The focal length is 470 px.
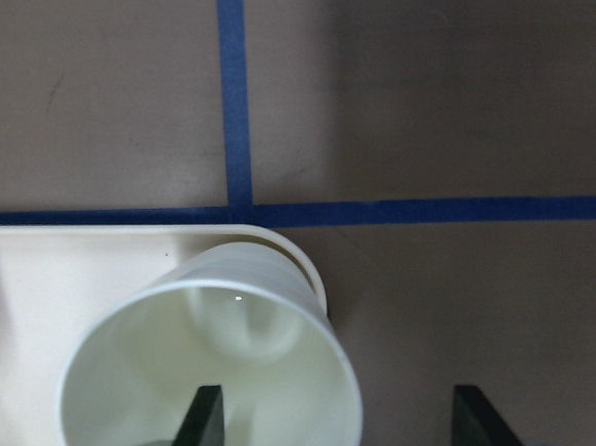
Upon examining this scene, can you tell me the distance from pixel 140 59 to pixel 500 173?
0.148 metres

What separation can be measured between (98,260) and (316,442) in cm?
11.5

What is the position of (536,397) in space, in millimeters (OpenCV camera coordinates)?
(108, 79, 212)

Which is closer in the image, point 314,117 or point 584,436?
point 314,117

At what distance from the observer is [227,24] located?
0.592ft

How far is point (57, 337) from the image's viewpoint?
0.204 m

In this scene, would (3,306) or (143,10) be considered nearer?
(143,10)

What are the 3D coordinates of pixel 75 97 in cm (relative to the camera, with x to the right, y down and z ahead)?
(-8.6, -4.8, 18.6)

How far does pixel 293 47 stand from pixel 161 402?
0.456ft

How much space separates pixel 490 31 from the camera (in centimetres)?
18.1

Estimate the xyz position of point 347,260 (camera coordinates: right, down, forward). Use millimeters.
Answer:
(21, 16, 199)

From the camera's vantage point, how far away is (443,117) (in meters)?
0.187

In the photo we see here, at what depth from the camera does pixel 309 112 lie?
18.7 centimetres

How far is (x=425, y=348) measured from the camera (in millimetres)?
207

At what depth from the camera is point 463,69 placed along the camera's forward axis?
0.184m

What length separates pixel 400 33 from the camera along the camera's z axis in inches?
7.13

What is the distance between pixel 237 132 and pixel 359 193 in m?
0.055

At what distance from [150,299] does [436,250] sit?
117 mm

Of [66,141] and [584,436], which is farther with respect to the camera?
[584,436]

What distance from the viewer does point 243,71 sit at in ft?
0.604

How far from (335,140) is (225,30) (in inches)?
2.31
